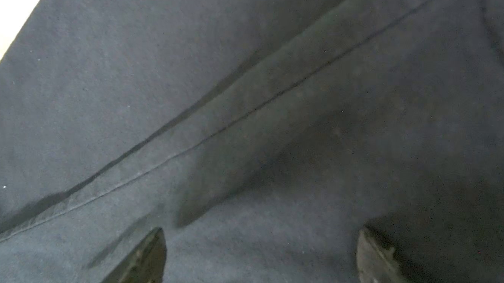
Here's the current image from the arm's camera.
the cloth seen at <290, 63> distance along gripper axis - 3.1 cm
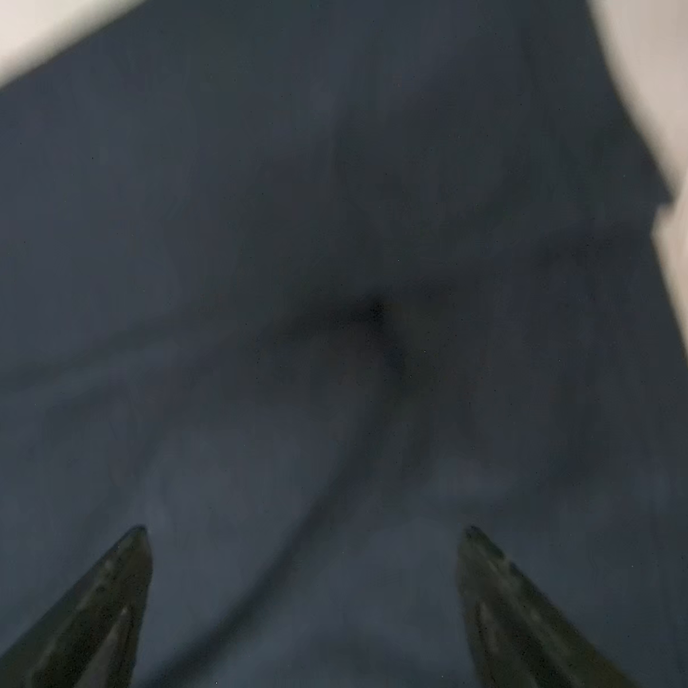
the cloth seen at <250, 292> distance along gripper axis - 9.2 cm
